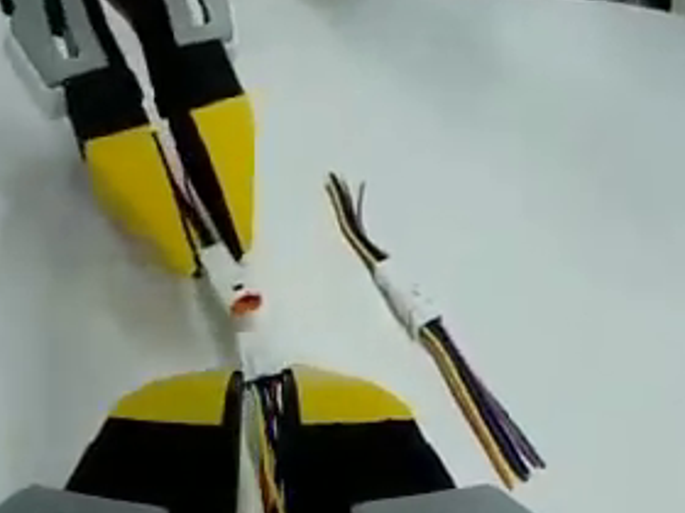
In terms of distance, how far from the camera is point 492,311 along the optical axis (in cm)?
20.6

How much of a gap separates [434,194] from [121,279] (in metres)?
0.156

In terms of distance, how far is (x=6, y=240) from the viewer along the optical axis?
0.190 meters

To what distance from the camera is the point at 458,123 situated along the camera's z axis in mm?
320

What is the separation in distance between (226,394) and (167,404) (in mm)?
13

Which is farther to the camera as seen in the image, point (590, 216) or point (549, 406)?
point (590, 216)

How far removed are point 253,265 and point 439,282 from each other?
3.04 inches

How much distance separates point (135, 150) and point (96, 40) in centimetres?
4.0

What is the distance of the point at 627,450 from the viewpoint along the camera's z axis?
161mm

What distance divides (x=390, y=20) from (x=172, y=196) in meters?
0.391

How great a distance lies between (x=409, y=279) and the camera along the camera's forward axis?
21.3cm

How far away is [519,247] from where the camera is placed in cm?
23.7

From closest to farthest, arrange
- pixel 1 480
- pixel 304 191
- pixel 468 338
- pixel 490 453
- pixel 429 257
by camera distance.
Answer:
pixel 1 480
pixel 490 453
pixel 468 338
pixel 429 257
pixel 304 191

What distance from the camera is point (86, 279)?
185 mm

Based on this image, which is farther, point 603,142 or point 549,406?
point 603,142

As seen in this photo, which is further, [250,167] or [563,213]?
[563,213]

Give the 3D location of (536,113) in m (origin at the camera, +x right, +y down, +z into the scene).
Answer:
(0.146, -0.097, 0.349)

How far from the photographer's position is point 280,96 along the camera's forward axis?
31.7 centimetres

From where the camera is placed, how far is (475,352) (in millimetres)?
189

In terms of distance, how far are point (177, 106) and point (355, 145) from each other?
14.2 centimetres

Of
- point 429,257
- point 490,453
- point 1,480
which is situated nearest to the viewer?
point 1,480

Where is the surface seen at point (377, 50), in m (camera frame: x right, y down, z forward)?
(0.033, -0.168, 0.401)

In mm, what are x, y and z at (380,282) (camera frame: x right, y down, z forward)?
(15, 11, 210)
